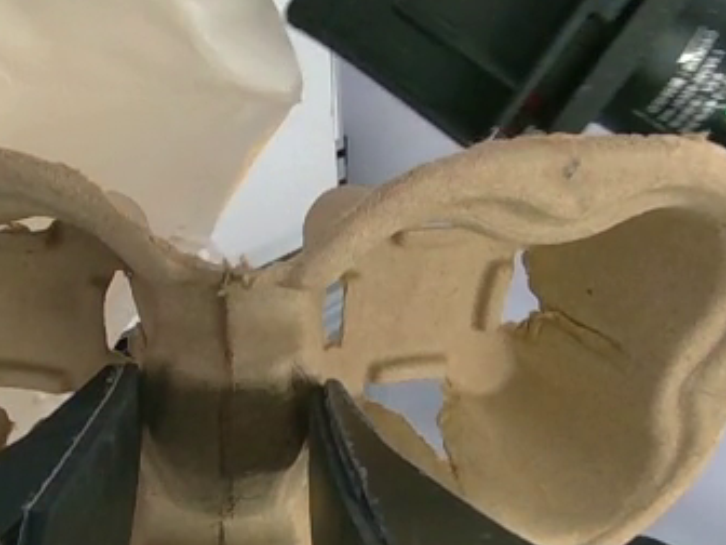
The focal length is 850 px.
the spot at (714, 504)-the carrier at pixel (210, 314) closer to camera = carrier at pixel (210, 314)
distance from camera to the spot at (301, 405) (cm) = 14.9
sensor-to-spot at (660, 245) distance (cm) = 17.1
spatial distance the spot at (301, 405) to the carrier at pixel (210, 314) (cm) = 2.3
more remote of the spot at (476, 524) and the spot at (245, 459) = spot at (245, 459)
distance camera to the spot at (11, 306) (cm) = 15.9
